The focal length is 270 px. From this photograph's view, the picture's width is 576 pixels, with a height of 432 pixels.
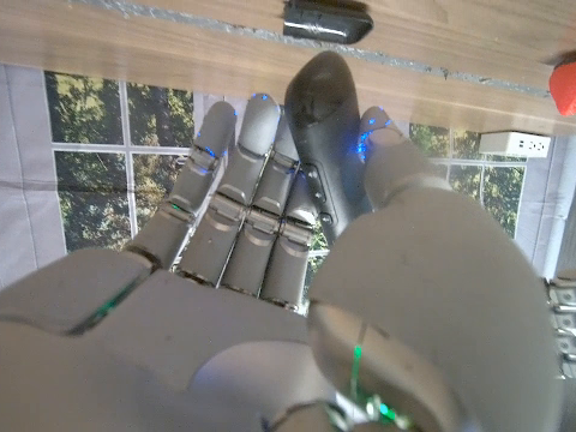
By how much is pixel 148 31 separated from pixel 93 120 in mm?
263

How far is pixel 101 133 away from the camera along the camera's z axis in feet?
1.48

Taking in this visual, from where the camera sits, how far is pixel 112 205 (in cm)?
47.3

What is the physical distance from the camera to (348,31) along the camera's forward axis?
23.0 centimetres

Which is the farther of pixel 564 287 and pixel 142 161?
pixel 142 161

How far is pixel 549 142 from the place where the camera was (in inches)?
26.65

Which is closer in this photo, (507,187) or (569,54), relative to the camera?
(569,54)

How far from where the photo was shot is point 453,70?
1.053 ft

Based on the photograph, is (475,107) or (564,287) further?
(475,107)

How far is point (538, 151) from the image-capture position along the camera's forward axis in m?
0.68

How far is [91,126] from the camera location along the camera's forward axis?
0.45 meters

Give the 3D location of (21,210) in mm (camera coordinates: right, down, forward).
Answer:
(-457, -8, 436)

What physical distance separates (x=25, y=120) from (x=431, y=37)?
0.58 meters

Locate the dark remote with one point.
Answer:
(321,111)

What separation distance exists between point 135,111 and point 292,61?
1.004 ft

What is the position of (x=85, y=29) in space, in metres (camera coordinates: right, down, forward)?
(-0.207, -0.176, 0.270)

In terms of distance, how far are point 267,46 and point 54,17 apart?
20.1 centimetres

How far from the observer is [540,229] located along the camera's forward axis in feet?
2.62
